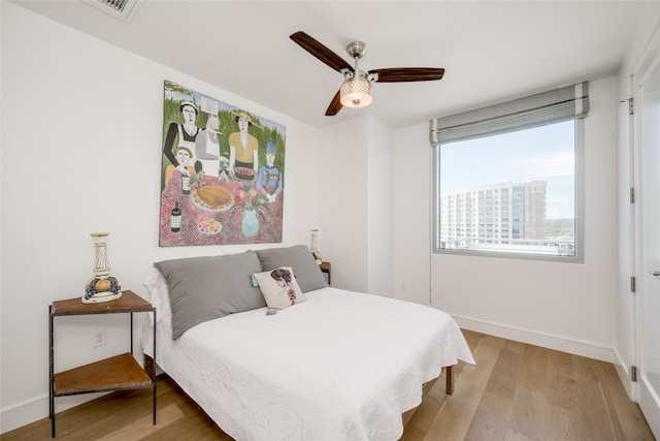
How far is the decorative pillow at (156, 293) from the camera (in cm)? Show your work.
Edges: (151, 267), (171, 327)
True size ≈ 45.0 cm
Size in the image = √((171 - 151)² + (327 - 267)²) = 63 px
Focal length ≈ 270 px
Distance = focal length × true size / size in the image = 270 × 45.0 / 63 = 192.9 cm
